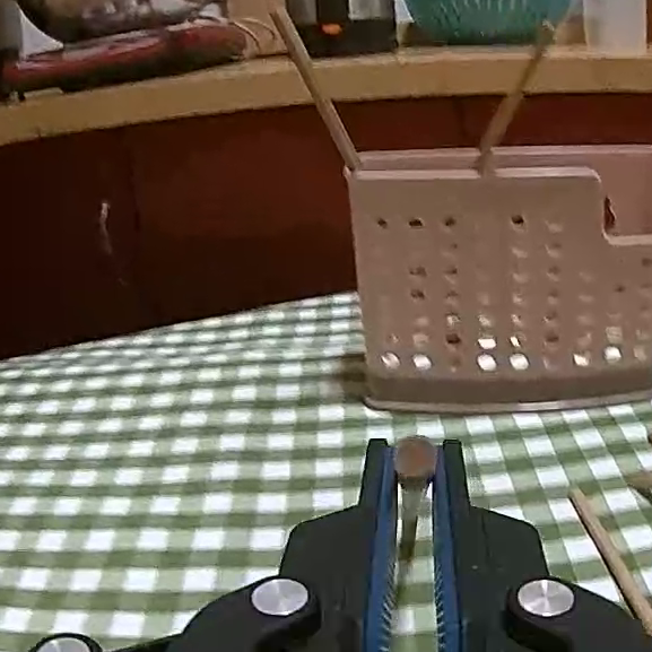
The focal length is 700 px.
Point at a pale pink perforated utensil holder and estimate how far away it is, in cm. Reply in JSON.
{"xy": [513, 288], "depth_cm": 38.2}
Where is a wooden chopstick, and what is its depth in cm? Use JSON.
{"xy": [324, 104], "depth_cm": 34.5}
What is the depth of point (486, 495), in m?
0.339
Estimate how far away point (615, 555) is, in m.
0.284
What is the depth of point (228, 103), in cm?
68.1
